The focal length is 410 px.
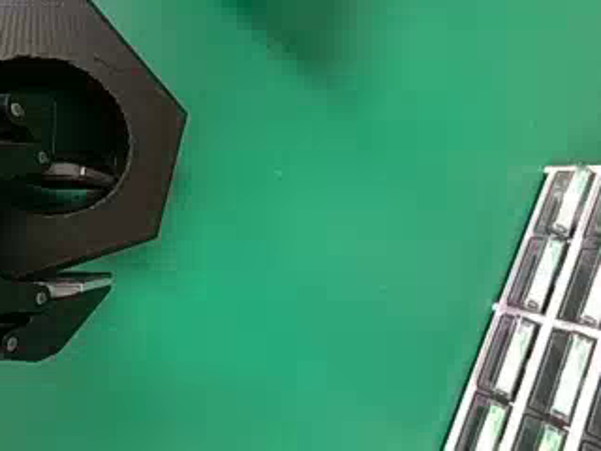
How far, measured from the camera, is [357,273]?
0.27 metres

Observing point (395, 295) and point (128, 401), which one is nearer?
point (128, 401)

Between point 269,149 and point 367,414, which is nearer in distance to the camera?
point 269,149

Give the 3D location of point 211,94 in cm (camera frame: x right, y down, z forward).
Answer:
(-4.4, -6.5, 20.0)

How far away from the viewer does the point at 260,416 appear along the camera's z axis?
0.24 meters

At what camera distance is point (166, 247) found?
0.636 feet

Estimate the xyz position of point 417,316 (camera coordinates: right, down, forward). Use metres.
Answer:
(0.090, 0.071, 0.319)

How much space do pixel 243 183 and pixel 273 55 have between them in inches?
2.78

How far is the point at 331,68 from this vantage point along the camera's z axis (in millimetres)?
242

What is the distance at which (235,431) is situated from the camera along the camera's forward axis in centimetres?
22.8

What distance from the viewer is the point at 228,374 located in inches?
8.73

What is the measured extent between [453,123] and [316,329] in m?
0.19

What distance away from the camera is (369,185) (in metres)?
0.27

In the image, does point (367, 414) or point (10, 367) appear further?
point (367, 414)

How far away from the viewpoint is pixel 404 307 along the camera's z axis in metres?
0.31

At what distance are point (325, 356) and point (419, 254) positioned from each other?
0.351 feet

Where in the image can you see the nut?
(153, 173)

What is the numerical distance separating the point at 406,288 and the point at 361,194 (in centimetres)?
8.7
